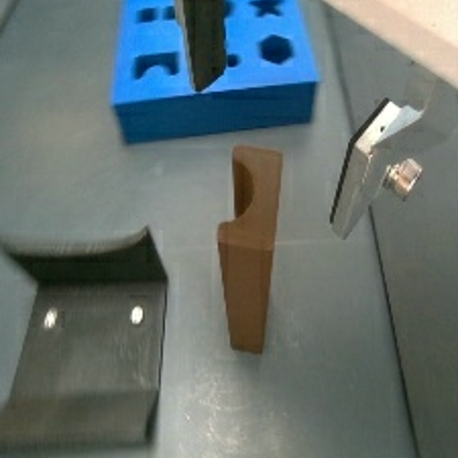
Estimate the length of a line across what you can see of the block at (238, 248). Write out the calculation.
Physical span ≈ 2.7 cm
Endpoints: (218, 246), (273, 252)
Span in pixels = √((273 - 218)² + (252 - 246)²) = 55 px
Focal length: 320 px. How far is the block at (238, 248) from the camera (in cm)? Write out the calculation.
Depth = focal length × physical span / span in pixels = 320 × 2.7 / 55 = 15.7 cm
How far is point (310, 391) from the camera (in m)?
0.26
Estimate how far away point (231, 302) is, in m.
0.20
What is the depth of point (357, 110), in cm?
38.6
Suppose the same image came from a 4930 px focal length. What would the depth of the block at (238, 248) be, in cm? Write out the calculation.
Depth = focal length × physical span / span in pixels = 4930 × 2.7 / 55 = 242.0 cm
